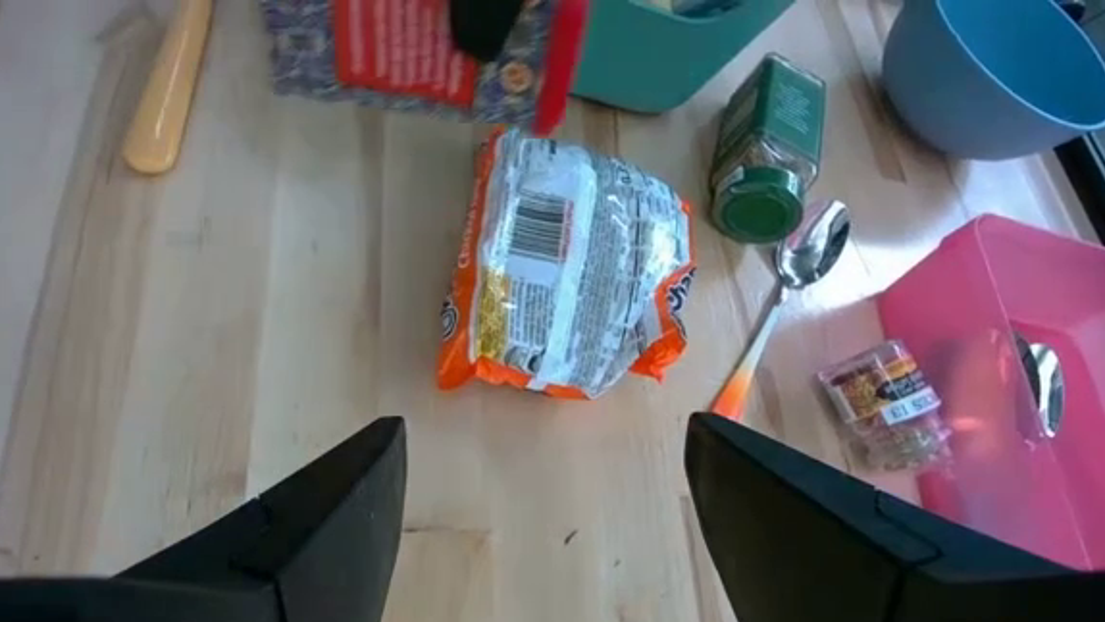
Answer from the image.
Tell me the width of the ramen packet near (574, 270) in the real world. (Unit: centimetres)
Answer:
roughly 10.4 cm
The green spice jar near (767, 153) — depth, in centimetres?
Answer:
roughly 32.2 cm
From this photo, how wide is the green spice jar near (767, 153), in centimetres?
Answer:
roughly 5.5 cm
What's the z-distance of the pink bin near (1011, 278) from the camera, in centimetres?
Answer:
roughly 35.6 cm
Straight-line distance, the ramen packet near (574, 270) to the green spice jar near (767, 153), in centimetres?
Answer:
roughly 14.1 cm
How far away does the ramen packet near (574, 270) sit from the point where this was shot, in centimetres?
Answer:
roughly 26.0 cm
